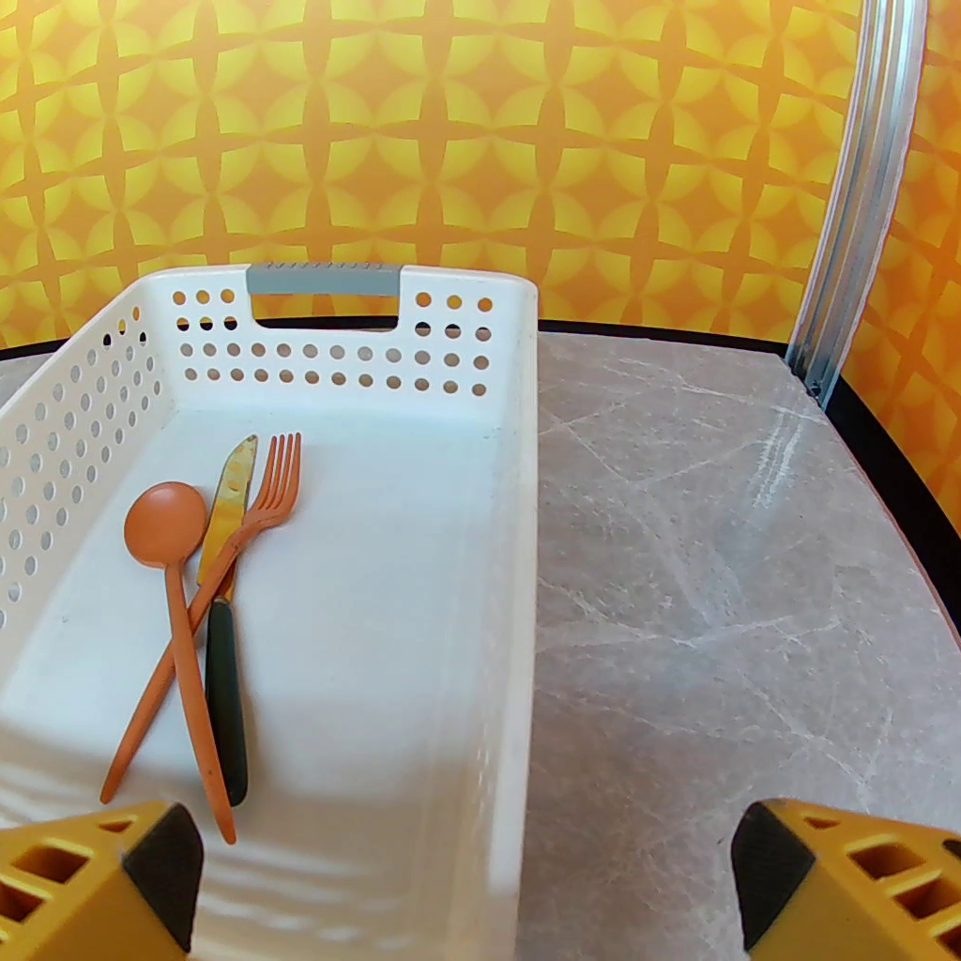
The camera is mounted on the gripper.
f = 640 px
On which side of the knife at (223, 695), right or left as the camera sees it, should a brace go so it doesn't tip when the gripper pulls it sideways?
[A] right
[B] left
A
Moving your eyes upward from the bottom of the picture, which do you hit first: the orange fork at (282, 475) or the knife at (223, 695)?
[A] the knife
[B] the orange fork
A
